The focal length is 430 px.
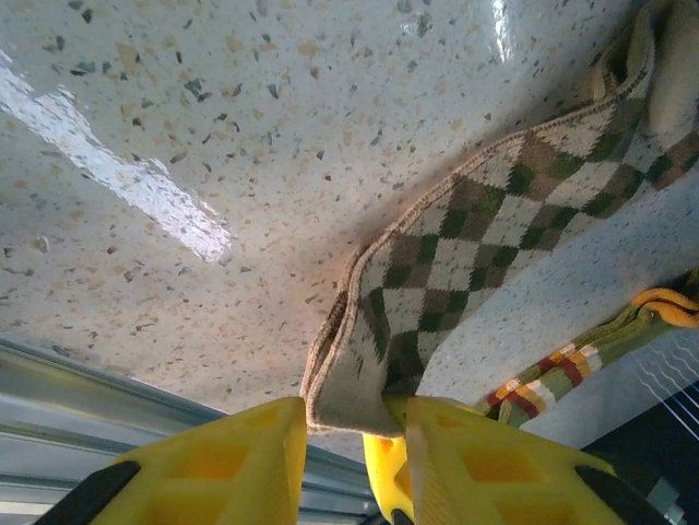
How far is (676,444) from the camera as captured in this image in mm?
684

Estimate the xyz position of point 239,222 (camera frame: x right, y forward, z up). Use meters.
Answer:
(-0.032, 0.124, 0.011)

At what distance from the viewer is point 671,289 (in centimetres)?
31.2

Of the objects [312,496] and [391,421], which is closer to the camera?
[391,421]

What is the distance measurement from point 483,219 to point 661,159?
8.3 centimetres

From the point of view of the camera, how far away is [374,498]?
1.291 feet

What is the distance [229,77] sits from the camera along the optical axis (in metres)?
0.096

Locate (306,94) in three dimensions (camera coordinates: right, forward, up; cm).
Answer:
(-1.1, 10.6, 4.2)

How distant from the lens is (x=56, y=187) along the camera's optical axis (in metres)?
0.097

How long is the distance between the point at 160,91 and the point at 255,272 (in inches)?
2.52

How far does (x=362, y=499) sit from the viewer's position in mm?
382

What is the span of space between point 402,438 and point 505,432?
8.9cm

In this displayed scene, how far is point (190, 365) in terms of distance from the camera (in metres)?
0.160

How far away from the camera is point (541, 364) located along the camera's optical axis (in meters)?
0.308

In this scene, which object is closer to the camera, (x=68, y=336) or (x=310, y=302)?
(x=68, y=336)

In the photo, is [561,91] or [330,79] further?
[561,91]

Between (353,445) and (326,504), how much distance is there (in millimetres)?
106

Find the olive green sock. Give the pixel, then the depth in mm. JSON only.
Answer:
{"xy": [568, 366], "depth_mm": 309}
